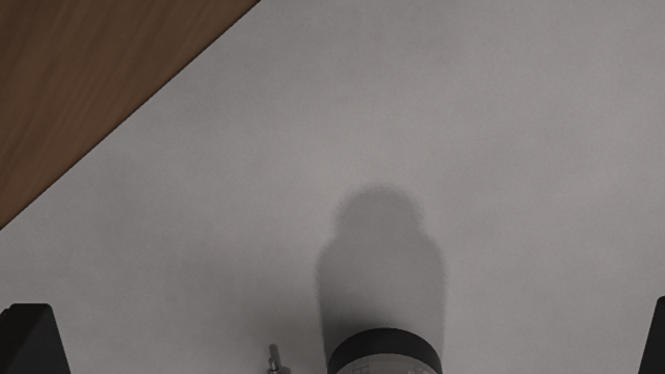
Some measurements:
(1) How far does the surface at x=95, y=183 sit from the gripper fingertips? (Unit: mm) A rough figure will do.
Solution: 143mm
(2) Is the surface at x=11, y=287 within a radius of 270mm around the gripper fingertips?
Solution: Yes
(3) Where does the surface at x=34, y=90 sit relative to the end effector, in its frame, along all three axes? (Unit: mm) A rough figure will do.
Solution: Left by 105mm / up by 12mm / forward by 111mm
